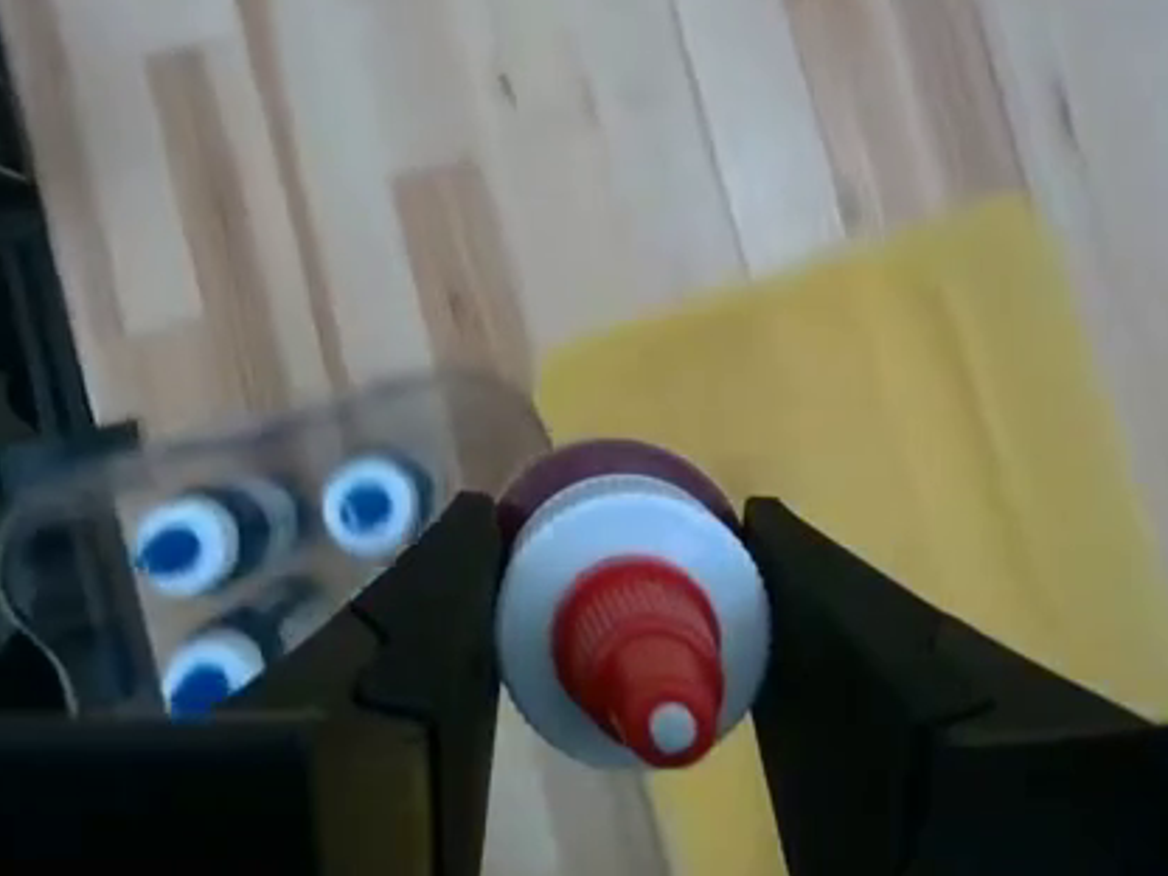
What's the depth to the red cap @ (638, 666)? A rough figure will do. 0.07 metres
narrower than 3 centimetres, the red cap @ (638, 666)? yes
